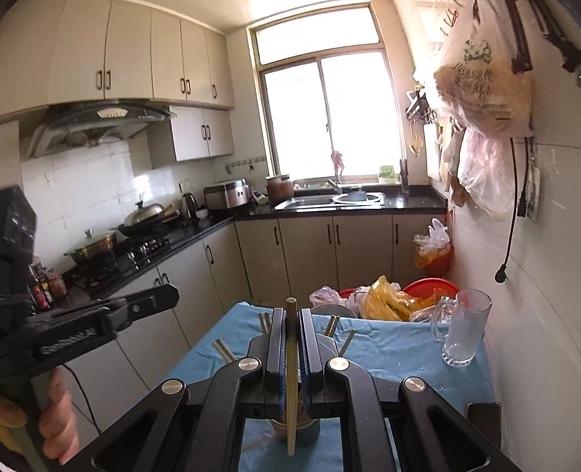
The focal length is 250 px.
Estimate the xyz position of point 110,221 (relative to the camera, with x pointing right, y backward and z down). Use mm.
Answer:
(-1198, -1320, -118)

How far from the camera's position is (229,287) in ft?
5.664

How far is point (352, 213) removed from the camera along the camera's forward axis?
1.451m

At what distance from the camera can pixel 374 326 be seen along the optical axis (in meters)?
0.563

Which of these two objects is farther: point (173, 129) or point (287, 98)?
point (287, 98)

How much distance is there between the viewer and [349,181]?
2.006 meters

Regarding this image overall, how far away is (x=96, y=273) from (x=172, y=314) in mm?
492

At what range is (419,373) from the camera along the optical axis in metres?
0.395

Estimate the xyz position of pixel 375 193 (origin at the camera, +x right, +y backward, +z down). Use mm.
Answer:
(642, -1766, -328)

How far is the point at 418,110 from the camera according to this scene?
3.820 feet

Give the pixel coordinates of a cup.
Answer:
(296, 429)

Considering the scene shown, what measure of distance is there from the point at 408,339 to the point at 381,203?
1.124 meters

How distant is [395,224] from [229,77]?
1925 millimetres

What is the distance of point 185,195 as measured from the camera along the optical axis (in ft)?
6.188

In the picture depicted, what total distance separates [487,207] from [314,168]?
1733 millimetres

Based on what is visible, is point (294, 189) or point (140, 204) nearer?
point (140, 204)

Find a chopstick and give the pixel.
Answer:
(291, 375)

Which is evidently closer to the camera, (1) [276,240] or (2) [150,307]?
(2) [150,307]

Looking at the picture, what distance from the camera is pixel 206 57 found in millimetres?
1586
